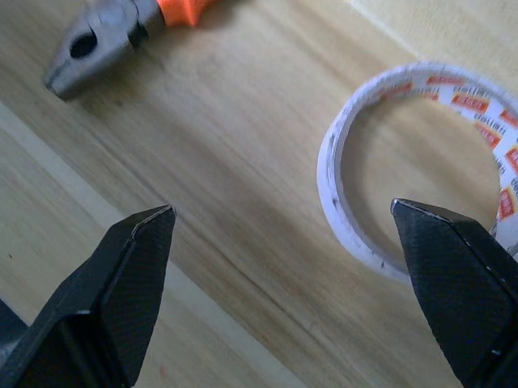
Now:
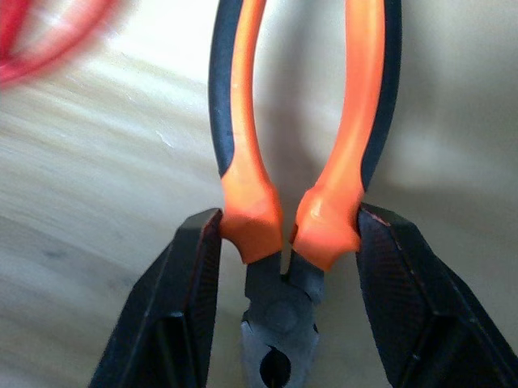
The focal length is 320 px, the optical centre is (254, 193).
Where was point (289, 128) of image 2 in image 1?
out of view
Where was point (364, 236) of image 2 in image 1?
on the gripper
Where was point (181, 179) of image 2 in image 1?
out of view
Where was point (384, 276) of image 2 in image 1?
on the gripper
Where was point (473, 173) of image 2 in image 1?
out of view
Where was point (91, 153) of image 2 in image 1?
out of view
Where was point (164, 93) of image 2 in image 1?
out of view
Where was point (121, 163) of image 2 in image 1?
out of view
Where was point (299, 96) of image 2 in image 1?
out of view
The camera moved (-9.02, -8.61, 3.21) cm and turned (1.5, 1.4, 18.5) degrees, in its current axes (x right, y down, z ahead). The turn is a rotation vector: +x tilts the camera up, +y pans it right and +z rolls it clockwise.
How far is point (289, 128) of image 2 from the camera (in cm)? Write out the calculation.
Same point in image 1: out of view, so can't triangulate
Depth by eye ≈ 11.9 cm
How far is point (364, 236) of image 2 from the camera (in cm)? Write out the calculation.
Same point in image 1: it moves with the camera, so can't triangulate
Depth by eye ≈ 8.7 cm
